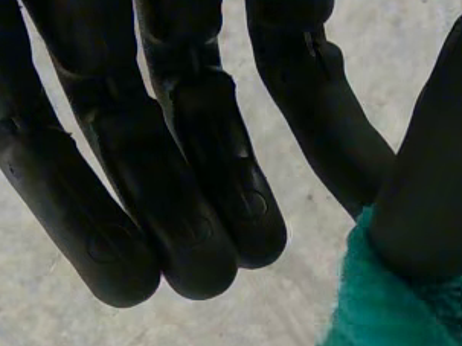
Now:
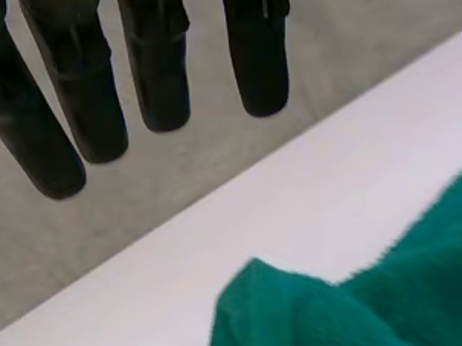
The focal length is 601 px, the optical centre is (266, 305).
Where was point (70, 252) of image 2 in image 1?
out of view
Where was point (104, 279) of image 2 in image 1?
out of view
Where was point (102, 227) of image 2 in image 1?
out of view
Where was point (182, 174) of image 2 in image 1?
out of view
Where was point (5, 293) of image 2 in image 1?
out of view
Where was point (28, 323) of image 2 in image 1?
out of view
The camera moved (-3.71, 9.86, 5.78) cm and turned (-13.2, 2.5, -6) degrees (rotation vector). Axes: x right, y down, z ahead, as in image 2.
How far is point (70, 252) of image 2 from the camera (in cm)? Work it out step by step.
Same point in image 1: out of view, so can't triangulate
Depth: about 61.6 cm
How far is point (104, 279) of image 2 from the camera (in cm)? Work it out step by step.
Same point in image 1: out of view, so can't triangulate
Depth: about 59.2 cm
